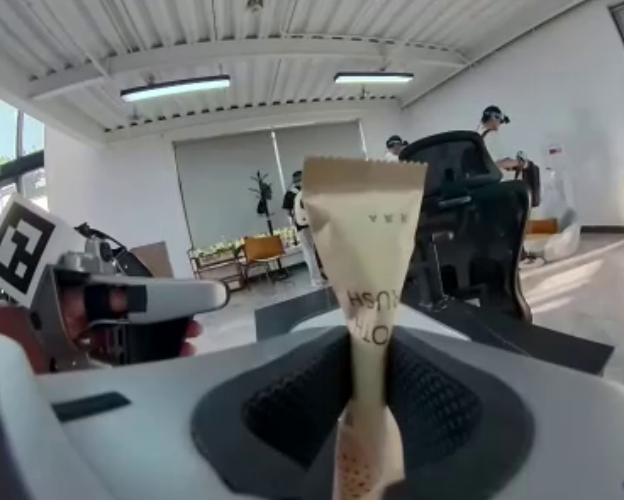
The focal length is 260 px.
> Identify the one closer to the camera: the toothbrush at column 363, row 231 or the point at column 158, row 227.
The toothbrush at column 363, row 231
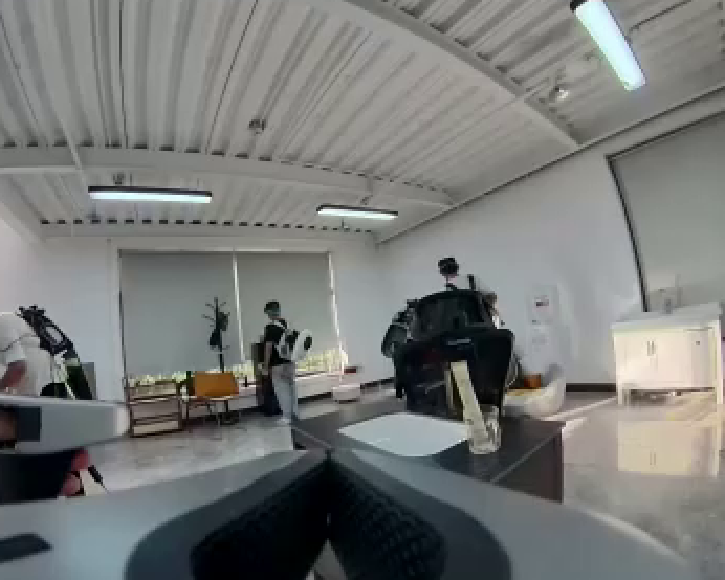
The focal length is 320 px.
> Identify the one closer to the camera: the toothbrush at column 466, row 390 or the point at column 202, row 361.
The toothbrush at column 466, row 390
